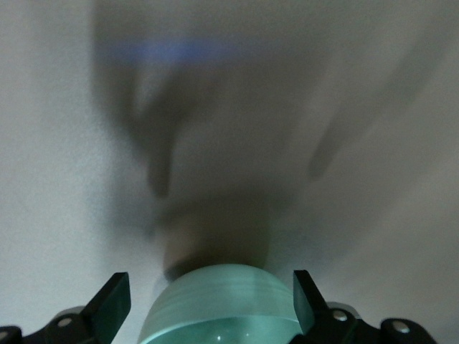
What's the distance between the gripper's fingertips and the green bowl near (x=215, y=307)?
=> 2 centimeters.
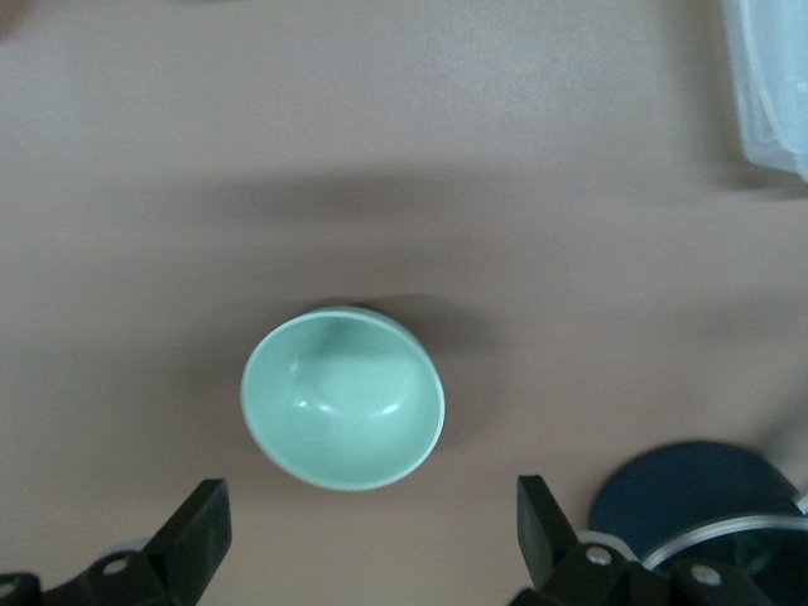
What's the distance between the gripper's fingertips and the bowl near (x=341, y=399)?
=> 22 centimeters.
